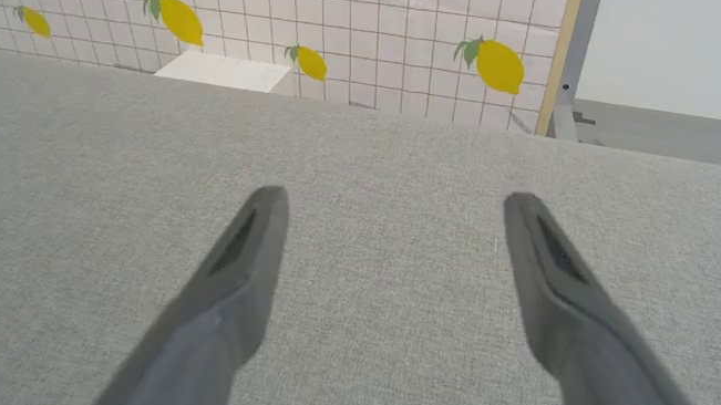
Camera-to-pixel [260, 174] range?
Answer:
14.2 inches, roughly.
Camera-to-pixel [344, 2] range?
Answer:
34.8 inches, roughly.
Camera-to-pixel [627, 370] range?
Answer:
2.8 inches, roughly.
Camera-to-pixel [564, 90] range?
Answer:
40.0 inches, roughly.
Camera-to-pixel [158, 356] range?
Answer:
2.8 inches, roughly.
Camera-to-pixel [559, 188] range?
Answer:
14.2 inches, roughly.
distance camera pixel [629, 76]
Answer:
Looks like 39.4 inches.
